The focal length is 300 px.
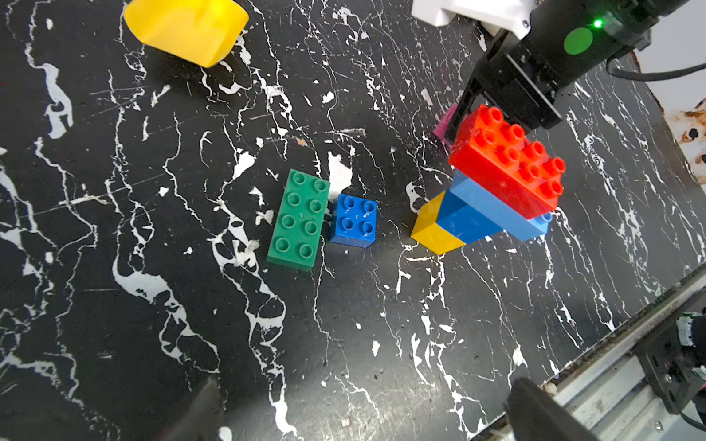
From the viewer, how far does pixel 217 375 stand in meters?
0.185

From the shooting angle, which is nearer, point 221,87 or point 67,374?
point 67,374

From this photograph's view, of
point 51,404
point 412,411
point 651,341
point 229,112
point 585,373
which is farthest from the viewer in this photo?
point 651,341

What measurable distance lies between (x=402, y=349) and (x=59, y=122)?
0.273m

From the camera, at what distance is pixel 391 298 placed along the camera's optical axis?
236 mm

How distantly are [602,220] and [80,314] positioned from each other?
0.508 metres

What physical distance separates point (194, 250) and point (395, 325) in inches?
6.01

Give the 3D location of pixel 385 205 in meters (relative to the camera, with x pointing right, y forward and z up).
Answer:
(0.029, 0.260, 0.012)

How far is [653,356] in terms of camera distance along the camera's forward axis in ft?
1.003

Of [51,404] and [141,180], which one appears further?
[141,180]

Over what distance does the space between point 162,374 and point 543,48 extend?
0.306 m

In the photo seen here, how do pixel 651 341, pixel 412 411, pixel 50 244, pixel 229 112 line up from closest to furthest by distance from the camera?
pixel 50 244
pixel 412 411
pixel 229 112
pixel 651 341

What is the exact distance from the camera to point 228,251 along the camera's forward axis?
0.208m

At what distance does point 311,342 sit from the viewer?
207mm

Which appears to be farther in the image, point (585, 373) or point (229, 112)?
point (585, 373)

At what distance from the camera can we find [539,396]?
0.081 metres

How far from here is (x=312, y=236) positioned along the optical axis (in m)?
0.210

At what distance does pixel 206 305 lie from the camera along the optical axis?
194mm

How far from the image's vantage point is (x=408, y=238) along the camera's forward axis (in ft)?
0.846

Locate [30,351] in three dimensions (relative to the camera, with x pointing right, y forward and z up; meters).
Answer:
(-0.169, 0.162, -0.065)

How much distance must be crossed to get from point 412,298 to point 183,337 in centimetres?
16.3

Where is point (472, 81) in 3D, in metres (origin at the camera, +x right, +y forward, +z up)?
(0.091, 0.224, 0.099)

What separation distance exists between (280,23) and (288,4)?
0.027m
